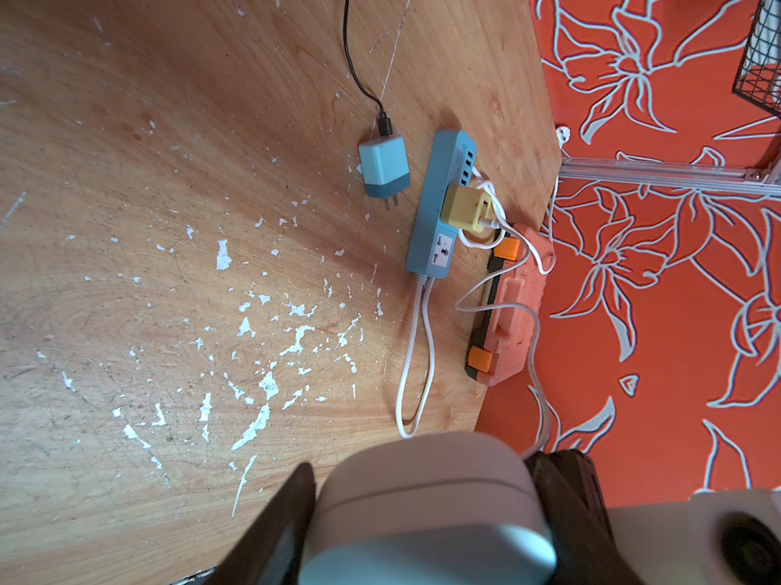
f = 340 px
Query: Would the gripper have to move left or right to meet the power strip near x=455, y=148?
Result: Right
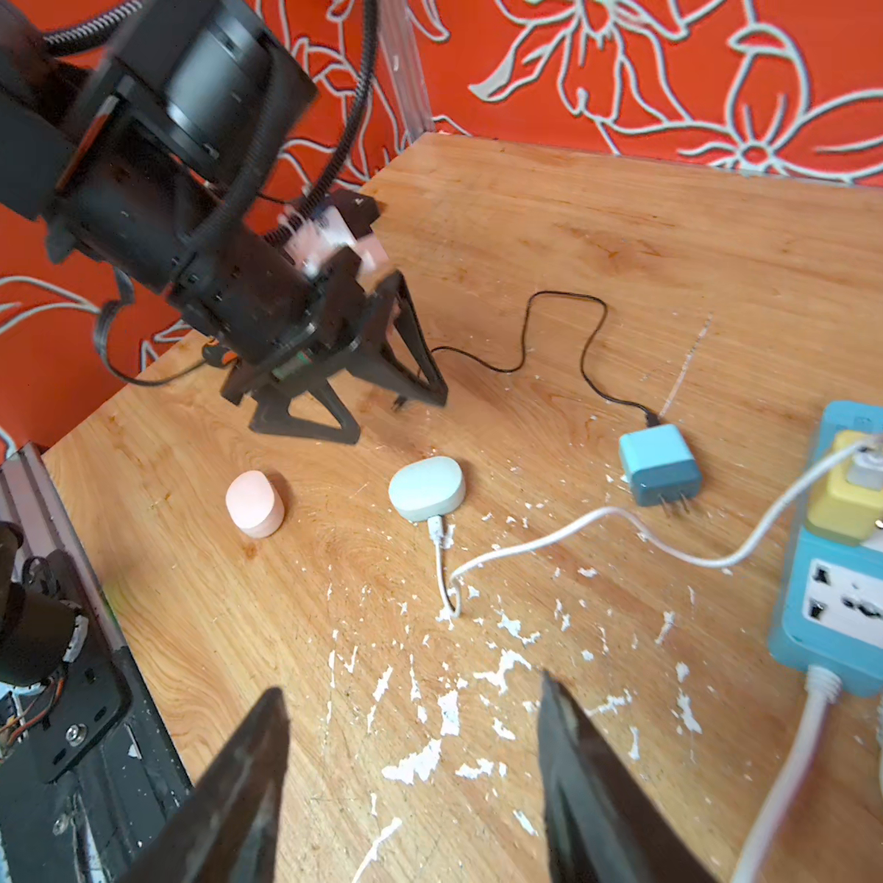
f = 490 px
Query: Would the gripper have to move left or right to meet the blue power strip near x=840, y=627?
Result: Right
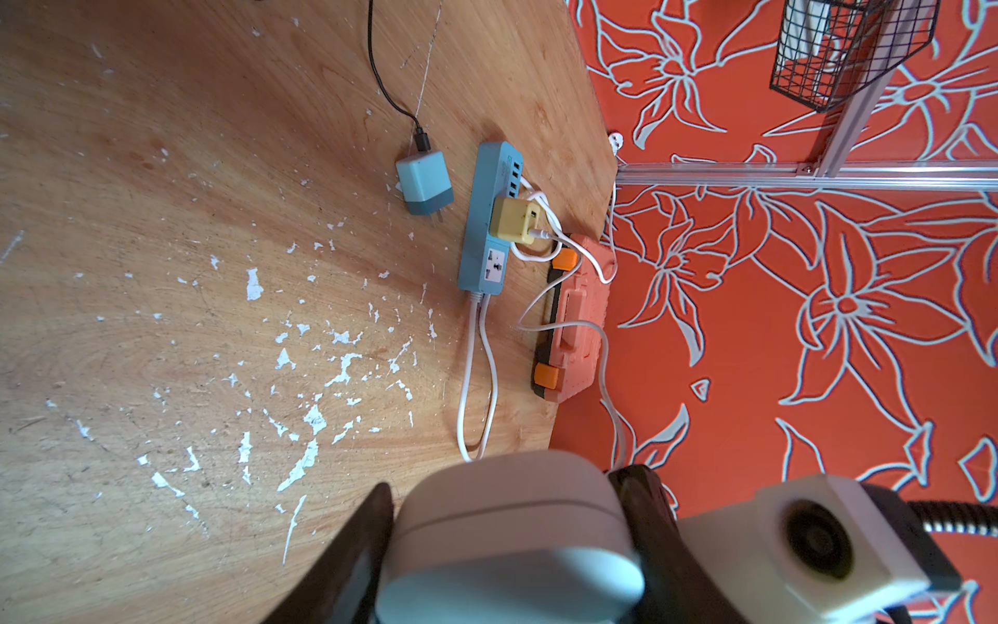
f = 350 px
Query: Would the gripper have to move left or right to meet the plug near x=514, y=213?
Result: Right
